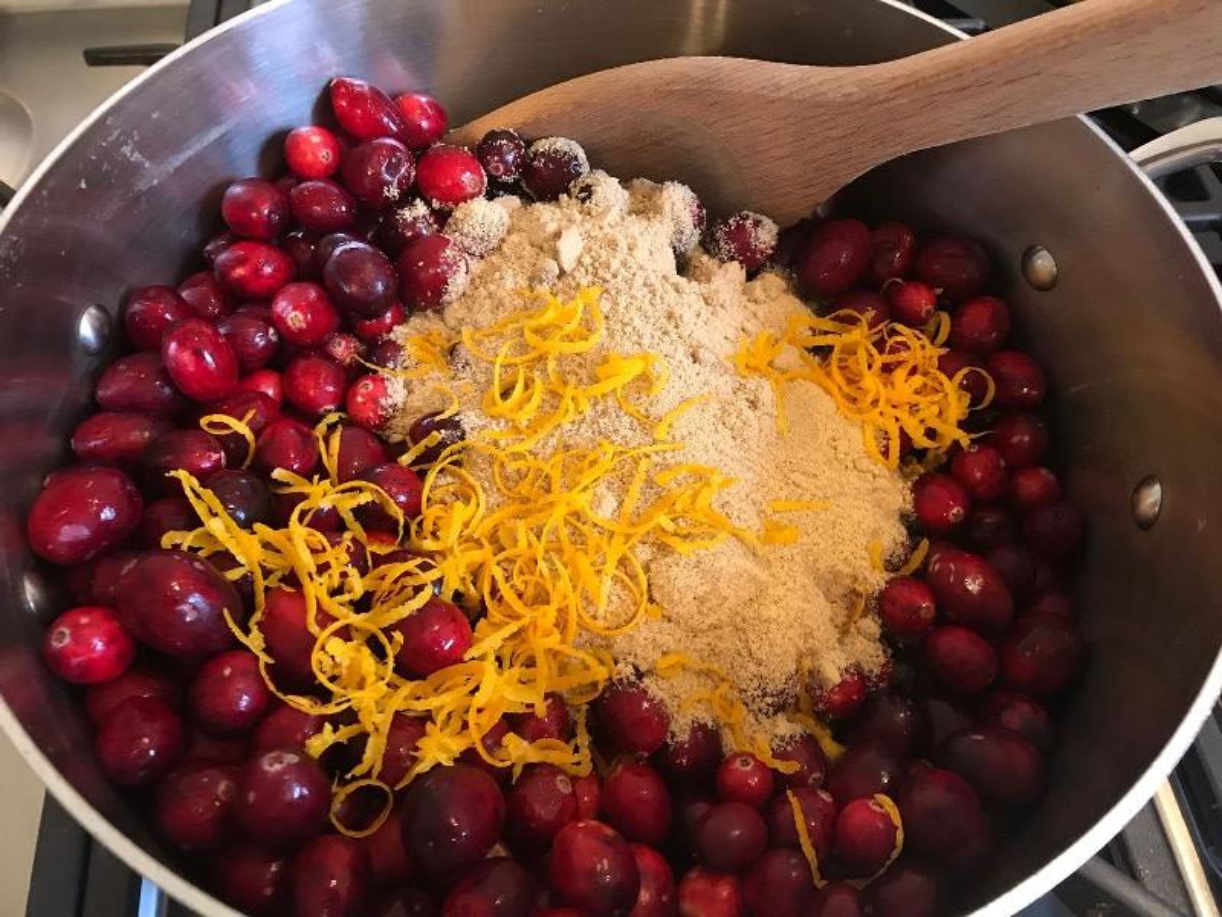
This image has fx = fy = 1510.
Q: How far is the cranberry seen at (177, 604) from where the picture was taken in cm? Answer in a sentence.
A: The cranberry seen at (177, 604) sits about 27 centimetres away.
Q: Tell which is farther away: point (568, 740) or point (381, 207). Answer in a sentence.
A: Point (381, 207) is the more distant one.
Q: 13 centimetres — is the pile of brown sugar closer than that to the camera?
A: nope
Q: How much distance lies between the cranberry seen at (177, 604) and the pile of brown sugar seen at (723, 434), point to point in cm? Answer in a sentence.
A: They're about 11 centimetres apart.
Q: What's the as-the-crow-flies distance from point (666, 330) to point (568, 740) in cm? Tell me briefly.
A: 9 centimetres or so.
